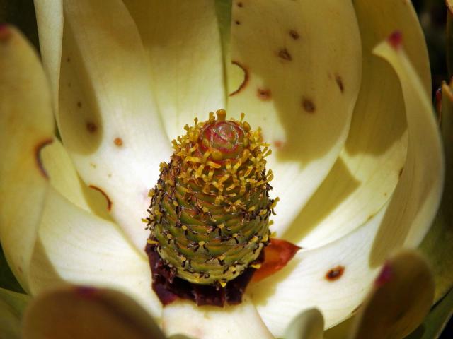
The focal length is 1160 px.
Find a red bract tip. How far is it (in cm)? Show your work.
Position in the image: (275, 258)
Edges: (253, 280), (289, 242)
Apparent span = √((289 - 253)² + (280 - 242)²) = 52 px
Real span ≈ 1.2 cm
Depth = focal length × real span / apparent span = 1160 × 1.2 / 52 = 26.8 cm
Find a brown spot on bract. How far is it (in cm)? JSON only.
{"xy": [39, 156], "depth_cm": 21.4}
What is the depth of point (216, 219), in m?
0.259
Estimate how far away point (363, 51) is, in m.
0.269
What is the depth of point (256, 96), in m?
0.289
